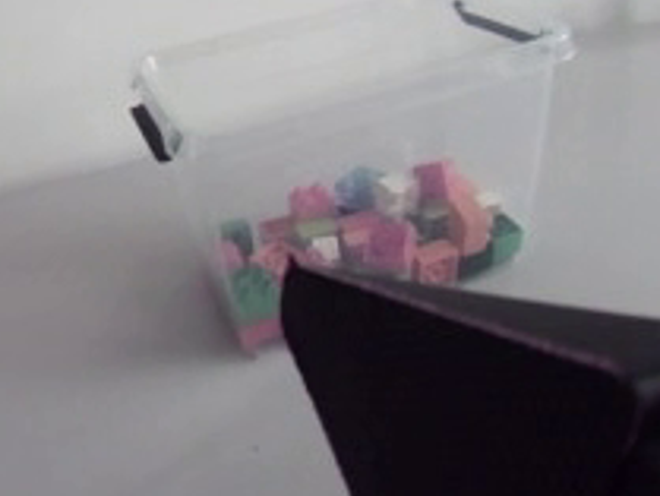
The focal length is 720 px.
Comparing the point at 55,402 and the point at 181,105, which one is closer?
the point at 55,402

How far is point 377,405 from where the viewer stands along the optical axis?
3.59 inches

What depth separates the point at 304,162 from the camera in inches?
16.31

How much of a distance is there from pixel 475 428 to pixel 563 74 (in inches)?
34.54

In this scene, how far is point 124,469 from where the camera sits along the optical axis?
0.405 meters

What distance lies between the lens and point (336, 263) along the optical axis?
0.475 meters

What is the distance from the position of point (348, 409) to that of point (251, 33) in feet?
1.564

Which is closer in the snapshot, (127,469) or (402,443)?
(402,443)

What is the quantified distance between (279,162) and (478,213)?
0.171m

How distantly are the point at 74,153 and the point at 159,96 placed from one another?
34.0cm

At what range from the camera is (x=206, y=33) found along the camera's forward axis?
77.6 cm

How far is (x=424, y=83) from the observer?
0.414 metres

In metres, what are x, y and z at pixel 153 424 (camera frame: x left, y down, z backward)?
(0.105, 0.114, -0.438)

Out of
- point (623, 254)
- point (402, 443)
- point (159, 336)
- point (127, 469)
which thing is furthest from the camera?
point (623, 254)

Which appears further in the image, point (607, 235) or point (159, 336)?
point (607, 235)

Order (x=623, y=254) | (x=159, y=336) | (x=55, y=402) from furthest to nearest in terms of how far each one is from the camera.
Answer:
1. (x=623, y=254)
2. (x=159, y=336)
3. (x=55, y=402)

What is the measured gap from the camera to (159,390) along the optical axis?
18.34 inches

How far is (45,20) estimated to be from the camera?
682 millimetres

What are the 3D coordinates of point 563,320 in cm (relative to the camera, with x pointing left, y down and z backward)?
(-2.5, 0.8, -7.2)

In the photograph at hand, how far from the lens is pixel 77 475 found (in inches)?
15.71

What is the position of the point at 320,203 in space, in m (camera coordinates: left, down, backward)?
(0.006, -0.027, -0.438)

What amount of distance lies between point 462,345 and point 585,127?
0.727 meters

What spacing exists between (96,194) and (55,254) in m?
0.119
